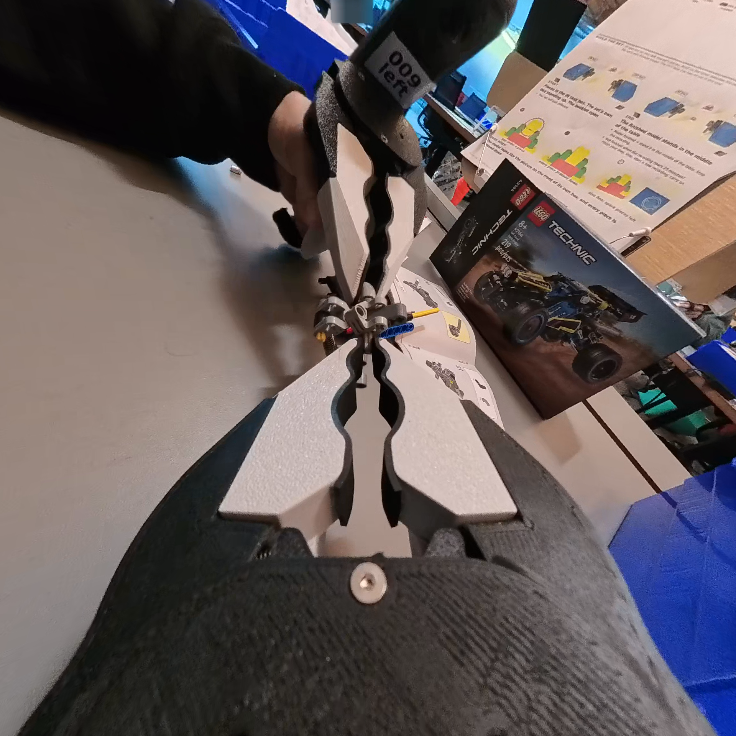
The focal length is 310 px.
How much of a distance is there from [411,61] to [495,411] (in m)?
0.264

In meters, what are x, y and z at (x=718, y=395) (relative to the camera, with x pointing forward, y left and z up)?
(1.144, -1.300, -0.102)

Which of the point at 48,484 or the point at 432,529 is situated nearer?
the point at 432,529

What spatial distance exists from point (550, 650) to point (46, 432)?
0.558ft

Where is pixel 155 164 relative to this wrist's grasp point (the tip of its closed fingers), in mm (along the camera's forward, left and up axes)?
(96, 171, 149)

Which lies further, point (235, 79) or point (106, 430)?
point (235, 79)

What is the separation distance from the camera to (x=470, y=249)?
38.0 centimetres

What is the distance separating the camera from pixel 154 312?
17.4 centimetres

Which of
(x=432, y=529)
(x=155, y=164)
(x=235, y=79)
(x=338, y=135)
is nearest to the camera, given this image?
(x=432, y=529)

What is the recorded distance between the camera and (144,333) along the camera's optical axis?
0.538 feet

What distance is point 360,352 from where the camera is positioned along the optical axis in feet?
0.407

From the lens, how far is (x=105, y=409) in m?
0.135

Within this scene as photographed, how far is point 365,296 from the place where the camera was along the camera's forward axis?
0.531 feet

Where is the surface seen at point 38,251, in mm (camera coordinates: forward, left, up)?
(160, 170, 60)

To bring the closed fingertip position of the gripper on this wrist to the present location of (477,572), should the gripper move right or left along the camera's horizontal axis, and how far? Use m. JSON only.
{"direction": "right", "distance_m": 0.018}

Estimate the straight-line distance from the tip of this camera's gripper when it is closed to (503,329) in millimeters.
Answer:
258

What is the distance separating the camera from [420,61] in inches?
7.28

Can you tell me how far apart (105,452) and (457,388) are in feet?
0.777

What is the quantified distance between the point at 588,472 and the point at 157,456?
37.7 centimetres

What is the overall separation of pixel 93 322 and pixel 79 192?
107 mm

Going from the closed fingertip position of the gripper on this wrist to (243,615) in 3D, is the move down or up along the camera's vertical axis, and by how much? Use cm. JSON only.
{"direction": "down", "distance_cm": 5.1}

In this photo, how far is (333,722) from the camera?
0.037m

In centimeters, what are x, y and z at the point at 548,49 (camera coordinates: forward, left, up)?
(147.5, -86.1, 152.2)

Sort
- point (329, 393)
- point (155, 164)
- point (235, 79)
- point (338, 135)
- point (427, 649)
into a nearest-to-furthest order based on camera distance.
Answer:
point (427, 649) → point (329, 393) → point (338, 135) → point (235, 79) → point (155, 164)

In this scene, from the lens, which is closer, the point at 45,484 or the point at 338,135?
the point at 45,484

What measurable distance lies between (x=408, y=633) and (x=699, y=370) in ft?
5.866

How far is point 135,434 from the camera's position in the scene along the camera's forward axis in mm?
135
